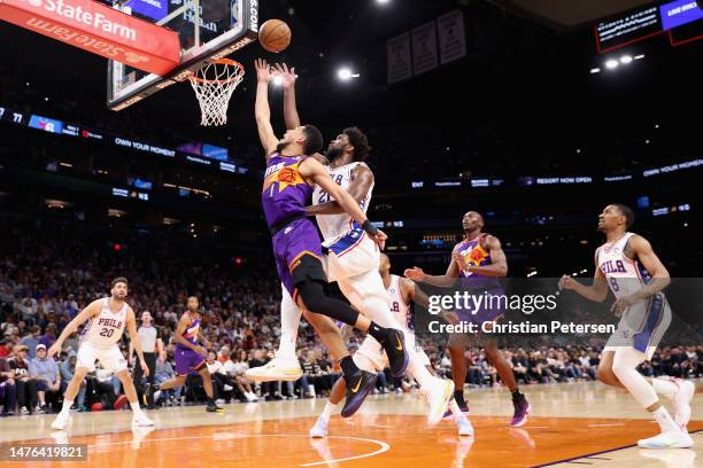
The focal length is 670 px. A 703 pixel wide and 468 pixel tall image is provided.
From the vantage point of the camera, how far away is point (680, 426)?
18.3 feet

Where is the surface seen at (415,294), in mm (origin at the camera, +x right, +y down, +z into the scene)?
(685, 648, 7211)

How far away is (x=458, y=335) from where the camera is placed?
7559 mm

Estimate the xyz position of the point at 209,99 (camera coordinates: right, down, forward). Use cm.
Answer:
(-215, -205, 1017)

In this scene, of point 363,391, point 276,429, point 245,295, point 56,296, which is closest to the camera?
point 363,391

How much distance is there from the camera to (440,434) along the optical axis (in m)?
6.45

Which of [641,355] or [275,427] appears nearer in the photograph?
[641,355]

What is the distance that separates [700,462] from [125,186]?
25.1 m

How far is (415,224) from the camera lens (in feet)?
118

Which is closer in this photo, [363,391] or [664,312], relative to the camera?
[363,391]

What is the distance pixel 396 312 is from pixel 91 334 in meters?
4.04

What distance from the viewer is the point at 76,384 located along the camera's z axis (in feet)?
27.1

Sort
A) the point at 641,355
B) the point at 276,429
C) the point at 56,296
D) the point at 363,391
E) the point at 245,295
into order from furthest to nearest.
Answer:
the point at 245,295
the point at 56,296
the point at 276,429
the point at 641,355
the point at 363,391

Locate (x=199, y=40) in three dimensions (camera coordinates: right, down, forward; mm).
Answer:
(-1918, -2439, 8453)

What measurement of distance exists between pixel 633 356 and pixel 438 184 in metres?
29.9

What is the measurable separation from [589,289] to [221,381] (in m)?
10.3

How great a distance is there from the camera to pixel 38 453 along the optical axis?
5.42 metres

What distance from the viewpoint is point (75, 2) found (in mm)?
7426

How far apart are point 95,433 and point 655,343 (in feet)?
19.3

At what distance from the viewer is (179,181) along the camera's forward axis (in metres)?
30.1

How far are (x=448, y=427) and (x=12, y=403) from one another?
8.20 meters

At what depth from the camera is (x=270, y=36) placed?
5848 mm

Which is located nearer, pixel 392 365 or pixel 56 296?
pixel 392 365
